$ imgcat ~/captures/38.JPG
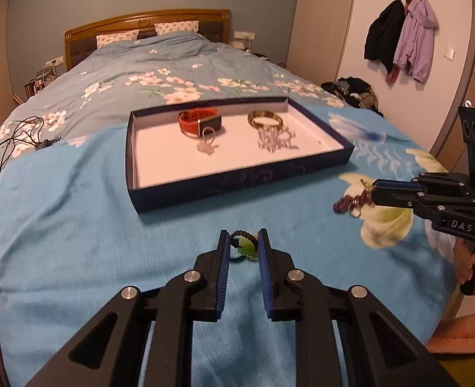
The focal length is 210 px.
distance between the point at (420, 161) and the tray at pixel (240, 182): 430 mm.
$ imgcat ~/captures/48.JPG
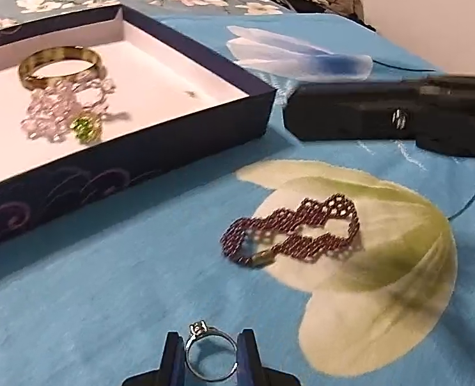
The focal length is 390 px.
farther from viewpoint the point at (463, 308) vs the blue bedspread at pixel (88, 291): The point at (463, 308).
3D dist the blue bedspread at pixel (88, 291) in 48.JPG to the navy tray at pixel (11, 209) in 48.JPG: 46 mm.
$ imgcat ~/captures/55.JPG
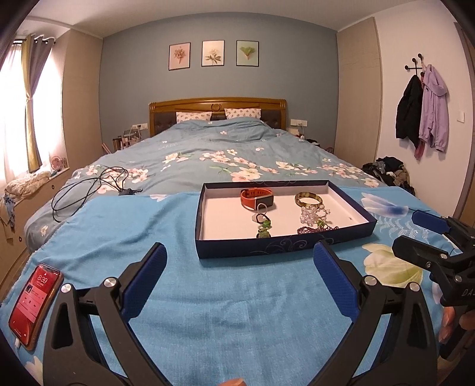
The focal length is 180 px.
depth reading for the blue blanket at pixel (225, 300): 172 mm.
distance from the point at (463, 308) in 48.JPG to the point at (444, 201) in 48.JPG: 82 mm.
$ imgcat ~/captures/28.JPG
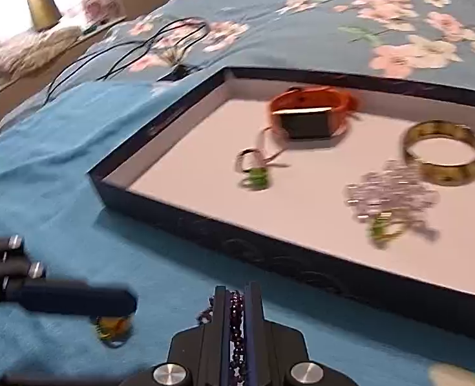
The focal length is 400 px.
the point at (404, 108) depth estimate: 294 mm.
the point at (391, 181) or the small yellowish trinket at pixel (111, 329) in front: The small yellowish trinket at pixel (111, 329).
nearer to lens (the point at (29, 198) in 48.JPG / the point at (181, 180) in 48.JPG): The point at (29, 198) in 48.JPG.
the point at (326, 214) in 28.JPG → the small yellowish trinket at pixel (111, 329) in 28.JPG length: 142 mm.
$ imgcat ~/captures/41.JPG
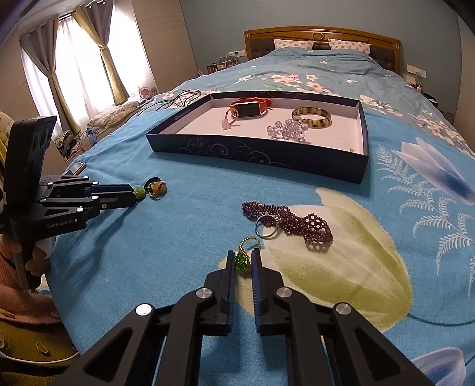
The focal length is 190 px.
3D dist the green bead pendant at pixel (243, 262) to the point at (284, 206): 58 mm.
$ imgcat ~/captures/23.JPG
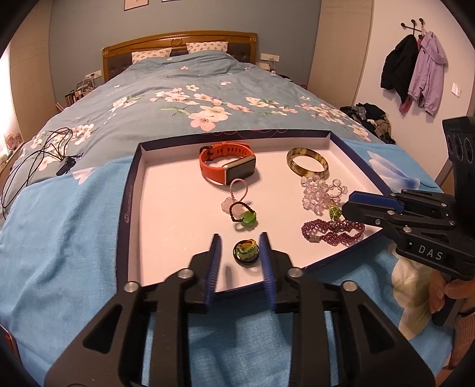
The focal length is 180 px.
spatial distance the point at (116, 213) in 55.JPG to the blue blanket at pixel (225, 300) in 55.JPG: 283 mm.
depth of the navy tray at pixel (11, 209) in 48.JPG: 139 mm.
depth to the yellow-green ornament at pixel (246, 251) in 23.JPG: 135 mm.
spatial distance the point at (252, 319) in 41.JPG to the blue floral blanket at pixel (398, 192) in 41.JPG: 174 mm.
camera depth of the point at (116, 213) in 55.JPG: 309 mm.
